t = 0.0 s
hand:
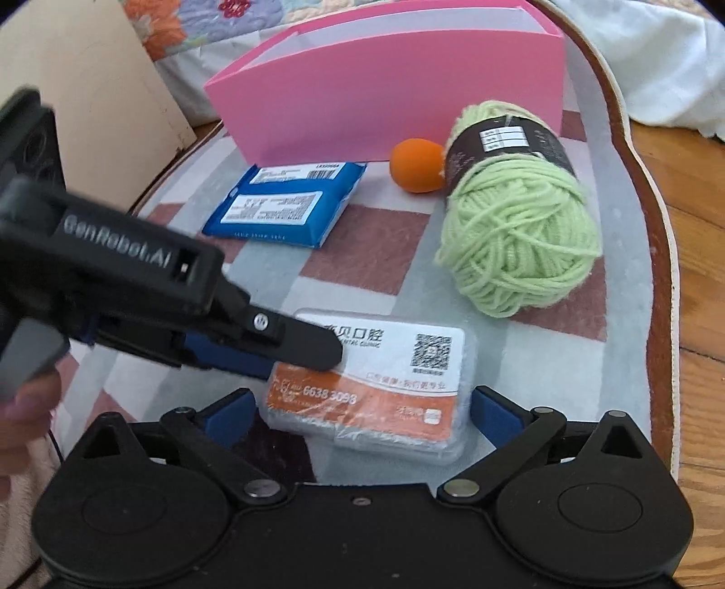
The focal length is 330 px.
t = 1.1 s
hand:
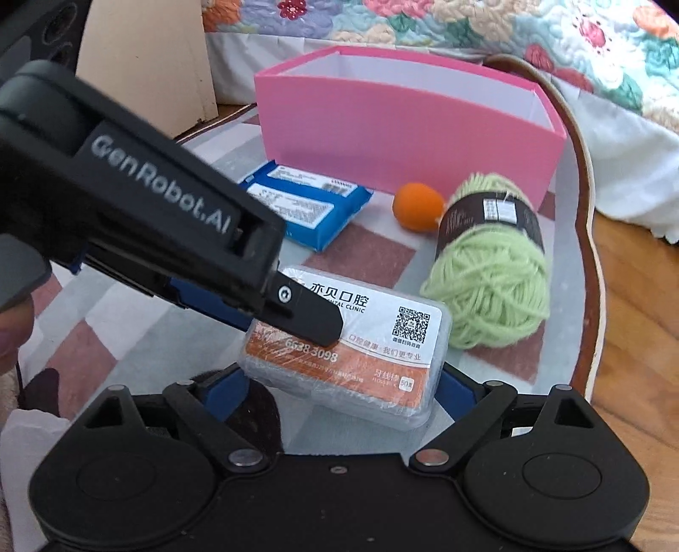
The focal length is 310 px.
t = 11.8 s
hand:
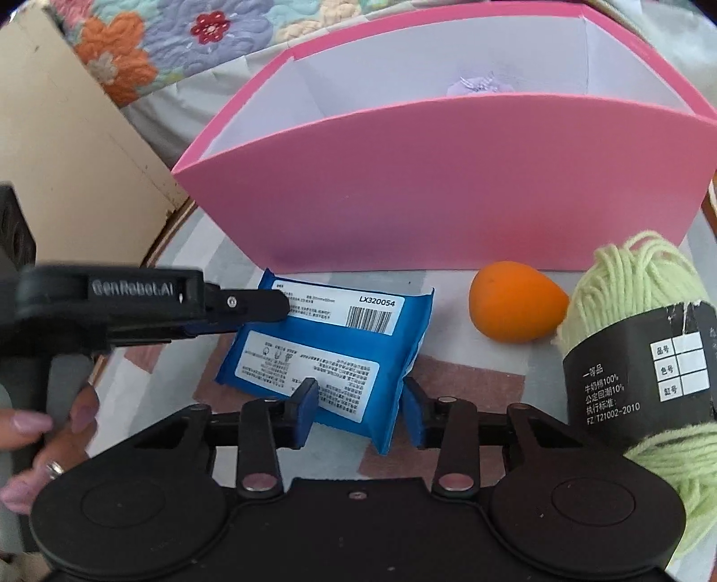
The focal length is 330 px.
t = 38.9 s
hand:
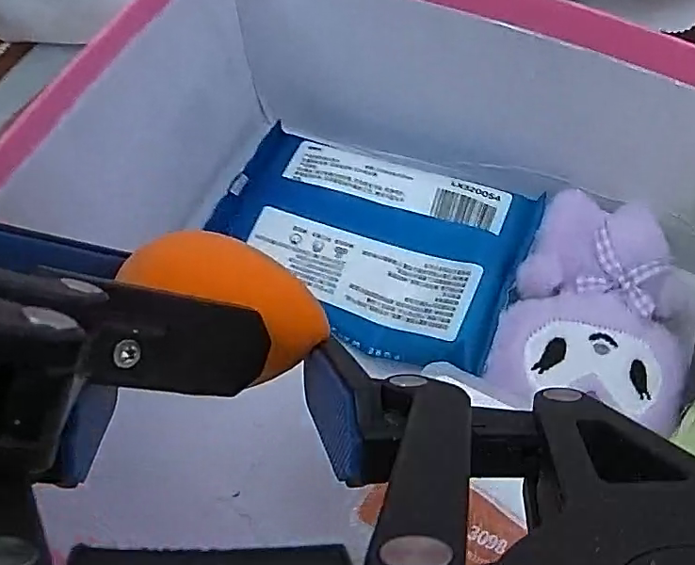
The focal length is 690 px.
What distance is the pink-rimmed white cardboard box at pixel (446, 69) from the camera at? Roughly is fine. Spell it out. Twenty-four centimetres
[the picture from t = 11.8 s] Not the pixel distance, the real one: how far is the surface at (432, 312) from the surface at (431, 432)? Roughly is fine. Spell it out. Ten centimetres
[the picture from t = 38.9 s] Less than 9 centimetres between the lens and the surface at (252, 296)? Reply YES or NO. NO
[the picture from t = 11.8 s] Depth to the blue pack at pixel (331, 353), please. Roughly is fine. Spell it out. Seventeen centimetres
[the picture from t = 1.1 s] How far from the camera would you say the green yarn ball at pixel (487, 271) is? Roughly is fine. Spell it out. Fourteen centimetres
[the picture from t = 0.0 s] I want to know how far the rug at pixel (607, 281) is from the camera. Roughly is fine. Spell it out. Sixteen centimetres
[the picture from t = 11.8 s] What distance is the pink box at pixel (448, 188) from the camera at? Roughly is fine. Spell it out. Fourteen centimetres
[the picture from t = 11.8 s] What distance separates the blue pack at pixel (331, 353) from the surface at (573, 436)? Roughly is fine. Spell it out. Twelve centimetres
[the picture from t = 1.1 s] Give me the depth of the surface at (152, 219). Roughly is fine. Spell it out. Five centimetres
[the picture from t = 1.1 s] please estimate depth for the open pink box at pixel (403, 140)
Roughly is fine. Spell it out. Twenty-four centimetres
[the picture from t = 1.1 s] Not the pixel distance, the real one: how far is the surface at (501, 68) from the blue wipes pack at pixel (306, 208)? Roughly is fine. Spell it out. Thirty-eight centimetres
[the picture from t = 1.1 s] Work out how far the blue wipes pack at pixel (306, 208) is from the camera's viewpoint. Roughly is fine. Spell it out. Twenty-four centimetres
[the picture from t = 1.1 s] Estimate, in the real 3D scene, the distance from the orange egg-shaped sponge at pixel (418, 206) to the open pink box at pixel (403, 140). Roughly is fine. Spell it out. Six centimetres
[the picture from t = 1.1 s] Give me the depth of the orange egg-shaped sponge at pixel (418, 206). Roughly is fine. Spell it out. Twenty-four centimetres
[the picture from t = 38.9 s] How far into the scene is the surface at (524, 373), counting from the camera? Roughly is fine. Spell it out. Twenty-two centimetres
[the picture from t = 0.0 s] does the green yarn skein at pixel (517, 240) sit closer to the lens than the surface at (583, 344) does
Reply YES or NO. YES
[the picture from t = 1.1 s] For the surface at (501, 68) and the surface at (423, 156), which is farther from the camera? The surface at (501, 68)
